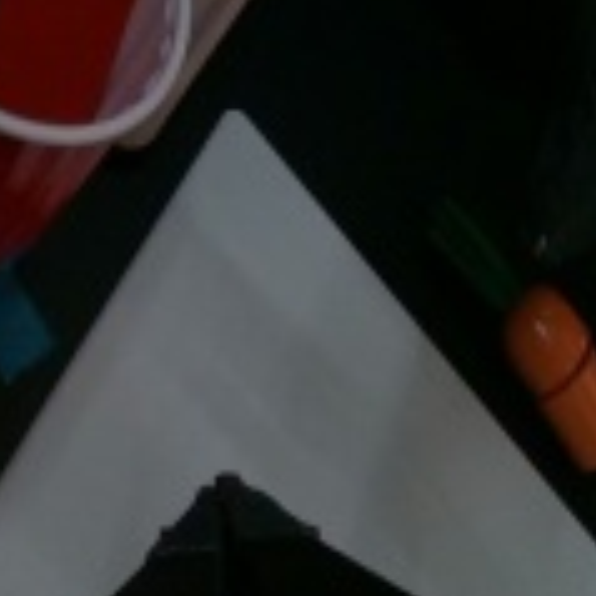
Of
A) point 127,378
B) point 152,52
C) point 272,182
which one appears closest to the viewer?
point 152,52

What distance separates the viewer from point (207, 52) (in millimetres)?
380

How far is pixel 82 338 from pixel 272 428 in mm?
87

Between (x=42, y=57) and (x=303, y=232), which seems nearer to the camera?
(x=42, y=57)

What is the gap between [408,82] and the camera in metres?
0.472

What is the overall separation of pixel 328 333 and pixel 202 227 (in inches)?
2.76

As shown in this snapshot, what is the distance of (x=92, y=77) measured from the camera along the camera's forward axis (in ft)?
0.818

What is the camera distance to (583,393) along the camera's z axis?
1.394 ft

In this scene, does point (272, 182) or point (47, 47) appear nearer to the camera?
point (47, 47)

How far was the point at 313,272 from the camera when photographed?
14.95 inches

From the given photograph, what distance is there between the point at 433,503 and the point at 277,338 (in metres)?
0.097

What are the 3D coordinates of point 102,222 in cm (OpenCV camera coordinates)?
(-8.2, -2.4, 32.6)

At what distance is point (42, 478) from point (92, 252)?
0.254 feet

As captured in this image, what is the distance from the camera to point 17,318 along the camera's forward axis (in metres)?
0.287

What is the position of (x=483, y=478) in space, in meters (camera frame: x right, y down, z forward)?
(0.092, 0.068, 0.400)

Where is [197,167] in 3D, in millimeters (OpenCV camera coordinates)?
(-46, -44, 361)

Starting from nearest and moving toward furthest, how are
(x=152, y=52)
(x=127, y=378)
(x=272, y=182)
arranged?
(x=152, y=52), (x=127, y=378), (x=272, y=182)

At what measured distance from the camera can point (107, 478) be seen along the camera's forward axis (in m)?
0.287

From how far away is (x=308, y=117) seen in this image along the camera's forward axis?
416 mm

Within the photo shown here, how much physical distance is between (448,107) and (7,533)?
0.327 metres

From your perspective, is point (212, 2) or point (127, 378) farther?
point (212, 2)

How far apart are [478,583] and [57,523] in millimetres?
205

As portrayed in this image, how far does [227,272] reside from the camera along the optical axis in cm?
35.1
